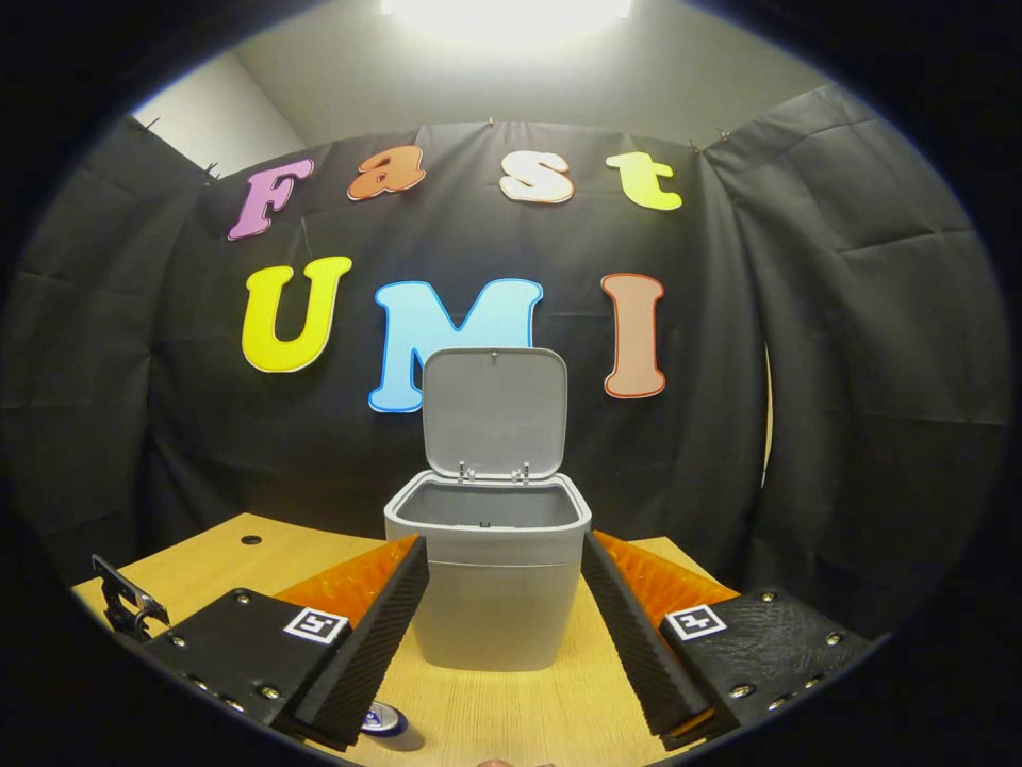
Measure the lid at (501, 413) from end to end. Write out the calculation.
True span ≈ 18.8 cm
Edge pixels: (423, 413), (565, 413)
Span in pixels = 565 - 423 = 142 px
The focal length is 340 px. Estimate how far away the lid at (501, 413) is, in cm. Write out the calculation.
Depth = focal length × true span / span in pixels = 340 × 18.8 / 142 = 45.0 cm
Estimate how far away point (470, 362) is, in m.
0.426
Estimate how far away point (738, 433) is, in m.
0.647
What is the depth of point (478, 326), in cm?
64.1
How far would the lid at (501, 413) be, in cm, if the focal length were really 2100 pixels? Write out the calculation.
Depth = focal length × true span / span in pixels = 2100 × 18.8 / 142 = 278.0 cm
